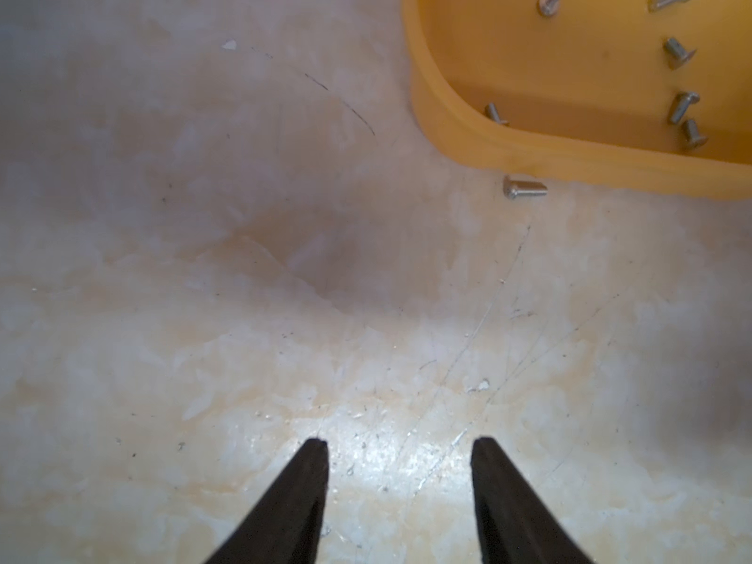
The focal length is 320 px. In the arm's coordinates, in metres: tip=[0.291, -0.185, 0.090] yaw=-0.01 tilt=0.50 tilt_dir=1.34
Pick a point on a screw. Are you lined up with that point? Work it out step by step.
Screw: pixel (687, 98)
Spot straight below the gripper: (378, 376)
Gap right in the picture: about 0.179 m
Gap up in the picture: about 0.147 m
Picture right, in the arm's axes = (cos(yaw), sin(yaw)) = (cos(-0.01), sin(-0.01)) = (1.000, -0.010)
Picture up, in the arm's axes = (-sin(yaw), cos(yaw)) = (0.010, 1.000)
Move = gap right * picture right + gap up * picture up = 0.179 * (1.000, -0.010) + 0.147 * (0.010, 1.000) = (0.180, 0.145) m
New position = tip + move = (0.291, -0.185) + (0.180, 0.145) = (0.471, -0.040) m
Distance to move = sqrt(0.180^2 + 0.145^2) = 0.231 m
Lined up (within 0.02 m)? 0.231 >= 0.02, so no
